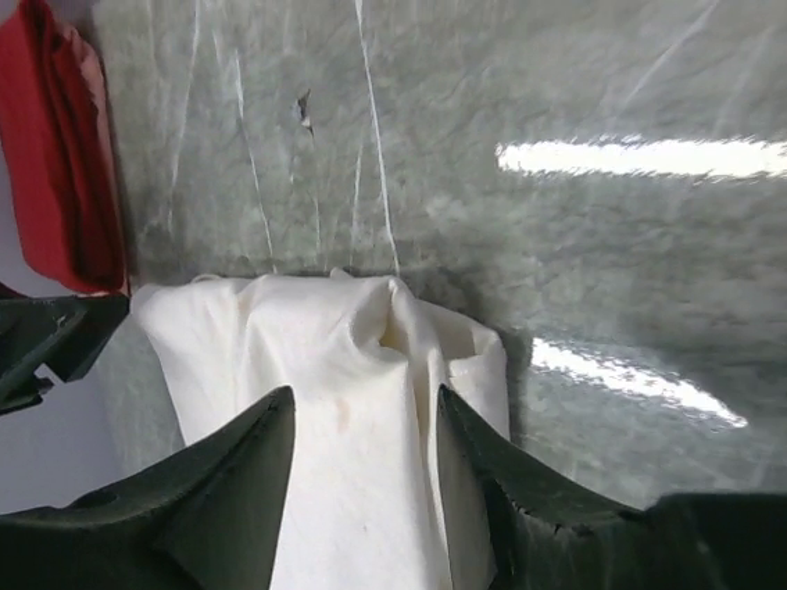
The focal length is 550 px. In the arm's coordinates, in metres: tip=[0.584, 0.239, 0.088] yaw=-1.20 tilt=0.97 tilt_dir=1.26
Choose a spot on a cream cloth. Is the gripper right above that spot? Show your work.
Cream cloth: at (361, 589)
Going straight down, the gripper lands at: (496, 348)
Offset right in the image ≈ -0.052 m
Offset up in the image ≈ -0.129 m
Image right, in the arm's axes = (cos(yaw), sin(yaw)) = (cos(-1.20), sin(-1.20)) = (0.362, -0.932)
Image up, in the arm's axes = (-sin(yaw), cos(yaw)) = (0.932, 0.362)
Move = offset right × image right + offset up × image up = -0.052 × (0.362, -0.932) + (-0.129) × (0.932, 0.362) = (-0.139, 0.002) m
Target = tip + move = (0.584, 0.239) + (-0.139, 0.002) = (0.445, 0.241) m
Distance to move = √((-0.139)² + 0.002²) = 0.139 m
Lined up (within 0.02 m)? 0.139 ≥ 0.02, so no
